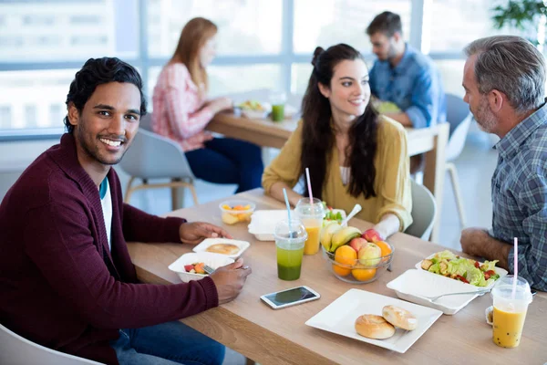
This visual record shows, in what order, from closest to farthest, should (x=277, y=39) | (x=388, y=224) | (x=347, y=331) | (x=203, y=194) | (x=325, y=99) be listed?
(x=347, y=331), (x=388, y=224), (x=325, y=99), (x=203, y=194), (x=277, y=39)

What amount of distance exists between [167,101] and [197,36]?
43 cm

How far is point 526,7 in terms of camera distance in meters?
4.68

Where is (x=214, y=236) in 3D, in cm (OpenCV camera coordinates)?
(-18, 16, 197)

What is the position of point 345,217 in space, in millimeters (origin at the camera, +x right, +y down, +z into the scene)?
(228, 112, 2111)

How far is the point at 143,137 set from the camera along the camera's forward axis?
342 cm

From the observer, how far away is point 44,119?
5270mm

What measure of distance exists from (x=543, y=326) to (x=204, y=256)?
2.85 feet

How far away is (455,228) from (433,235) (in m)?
0.80

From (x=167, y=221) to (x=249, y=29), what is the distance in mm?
3800

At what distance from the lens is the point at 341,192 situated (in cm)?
246

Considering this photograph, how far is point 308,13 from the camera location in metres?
5.65

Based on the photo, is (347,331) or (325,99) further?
(325,99)

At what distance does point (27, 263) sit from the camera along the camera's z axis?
1537mm

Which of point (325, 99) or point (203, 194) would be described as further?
point (203, 194)

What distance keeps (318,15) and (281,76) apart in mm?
609

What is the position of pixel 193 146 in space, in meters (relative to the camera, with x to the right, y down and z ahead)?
(-0.46, -0.21, 3.81)

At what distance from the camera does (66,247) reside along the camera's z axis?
4.88ft

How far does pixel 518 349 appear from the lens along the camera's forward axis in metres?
1.38

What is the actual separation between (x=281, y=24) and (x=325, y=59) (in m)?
3.18

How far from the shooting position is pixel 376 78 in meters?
4.11

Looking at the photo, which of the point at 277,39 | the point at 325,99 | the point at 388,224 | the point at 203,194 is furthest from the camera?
the point at 277,39
